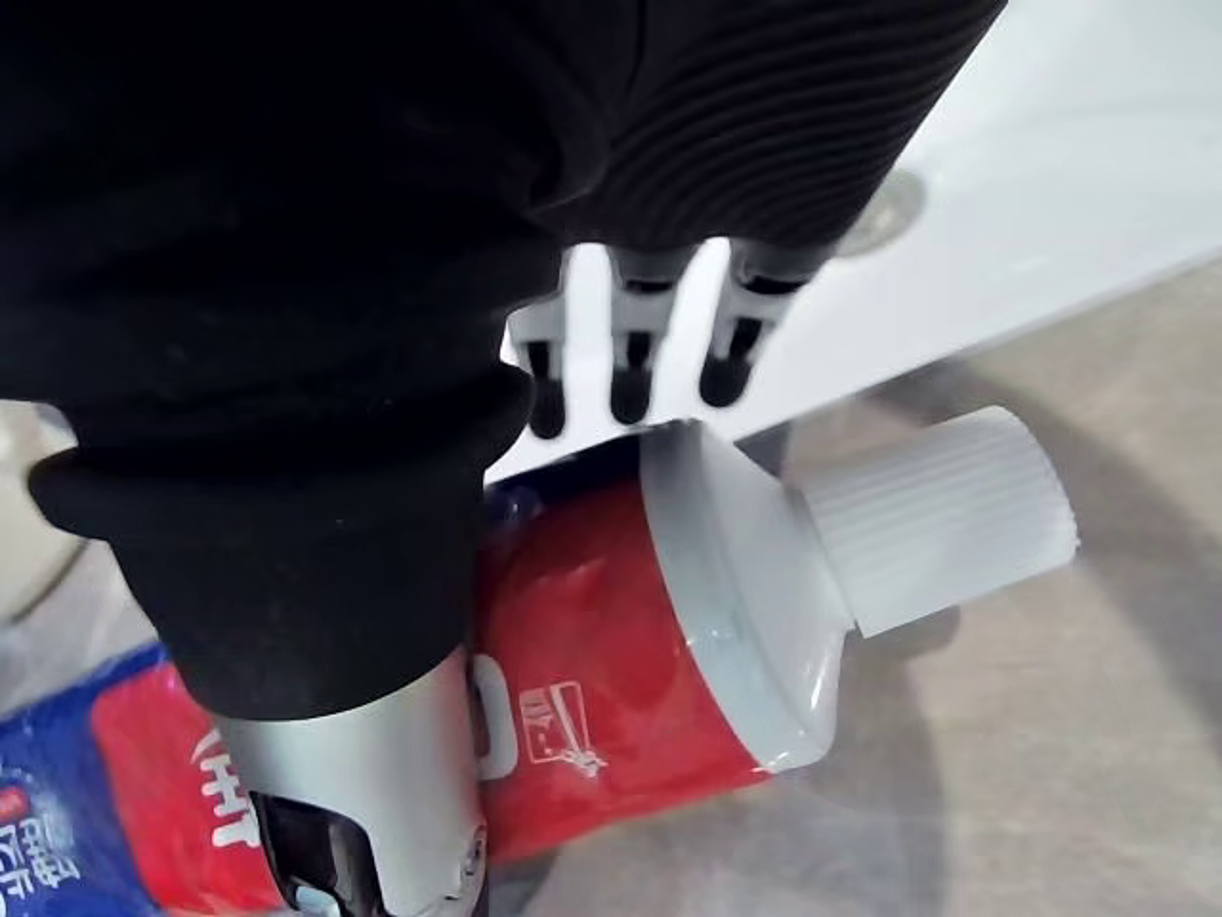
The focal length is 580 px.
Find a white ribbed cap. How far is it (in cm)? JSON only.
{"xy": [936, 516], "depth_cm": 10.3}
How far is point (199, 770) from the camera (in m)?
0.101
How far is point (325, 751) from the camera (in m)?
0.078
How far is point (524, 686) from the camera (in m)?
0.097
